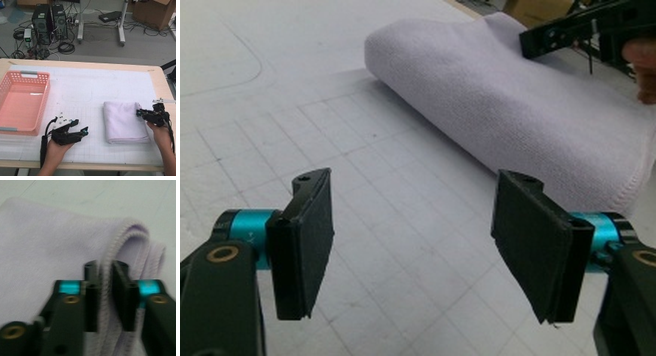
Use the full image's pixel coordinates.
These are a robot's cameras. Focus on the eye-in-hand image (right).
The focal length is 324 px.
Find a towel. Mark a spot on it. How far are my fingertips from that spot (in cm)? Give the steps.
Where the fingertips would meet: pixel (410, 199), depth ≈ 11.4 cm
Towel: pixel (527, 104), depth ≈ 19.5 cm
Ahead = object depth - fingertip depth = 19.5 - 11.4 = 8.1 cm
Right of the fingertips ≈ 7.8 cm
Down from the fingertips ≈ -5.2 cm
Distance = √(ahead² + right² + down²) = √(8.1² + 7.8² + (-5.2)²) = 12.4 cm
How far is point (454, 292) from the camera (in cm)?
13.9
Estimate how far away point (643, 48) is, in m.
0.245
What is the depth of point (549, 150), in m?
0.178
